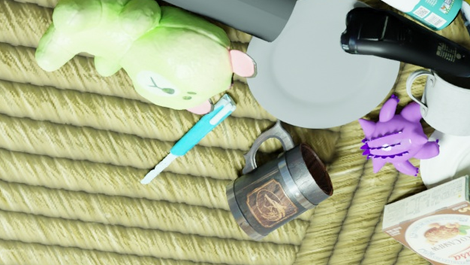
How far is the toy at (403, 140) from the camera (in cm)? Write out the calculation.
Edges: (361, 147), (439, 147)
Physical span across the view ≈ 9.5 cm
Apparent span = 439 − 361 = 78 px
Focal length ≈ 690 px
Distance from the camera = focal length × physical span / apparent span = 690 × 9.5 / 78 = 84.0 cm
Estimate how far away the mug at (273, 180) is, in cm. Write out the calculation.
Edges: (230, 210), (317, 154)
Physical span across the view ≈ 12.6 cm
Apparent span = √((317 − 230)² + (210 − 154)²) = 103 px
Distance from the camera = focal length × physical span / apparent span = 690 × 12.6 / 103 = 84.4 cm
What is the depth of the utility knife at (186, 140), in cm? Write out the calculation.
Edges: (146, 184), (232, 98)
Physical span across the view ≈ 14.7 cm
Apparent span = √((232 − 146)² + (184 − 98)²) = 122 px
Distance from the camera = focal length × physical span / apparent span = 690 × 14.7 / 122 = 83.1 cm
